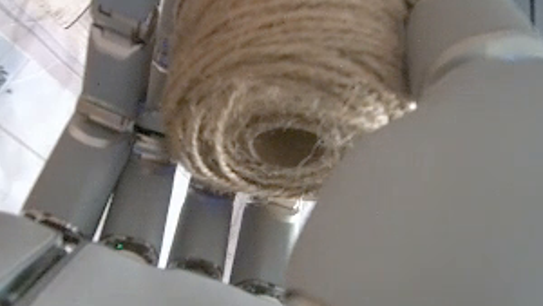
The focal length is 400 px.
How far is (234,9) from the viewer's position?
85 mm

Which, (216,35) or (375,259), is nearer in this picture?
(375,259)

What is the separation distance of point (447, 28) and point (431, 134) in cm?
3.2

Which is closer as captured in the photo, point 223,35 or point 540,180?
point 540,180

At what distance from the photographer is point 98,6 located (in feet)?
0.300

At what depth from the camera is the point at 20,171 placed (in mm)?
405

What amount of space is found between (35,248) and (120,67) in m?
0.046

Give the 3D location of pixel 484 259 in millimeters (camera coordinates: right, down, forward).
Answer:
(24, 12, 49)

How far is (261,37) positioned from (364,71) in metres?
0.021

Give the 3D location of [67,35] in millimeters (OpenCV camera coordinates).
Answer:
(-243, -129, 462)

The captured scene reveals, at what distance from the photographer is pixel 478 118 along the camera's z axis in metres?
0.059

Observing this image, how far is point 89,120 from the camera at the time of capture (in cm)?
9.8

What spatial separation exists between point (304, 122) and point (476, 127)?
3.5 cm

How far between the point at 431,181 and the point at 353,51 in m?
0.036

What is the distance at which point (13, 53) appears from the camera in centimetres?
41.3

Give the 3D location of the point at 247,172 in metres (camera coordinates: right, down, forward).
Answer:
(-0.007, 0.005, 0.102)

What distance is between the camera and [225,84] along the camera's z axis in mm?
81

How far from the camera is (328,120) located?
0.278ft

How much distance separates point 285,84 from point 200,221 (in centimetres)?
5.7

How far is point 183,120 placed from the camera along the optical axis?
89mm
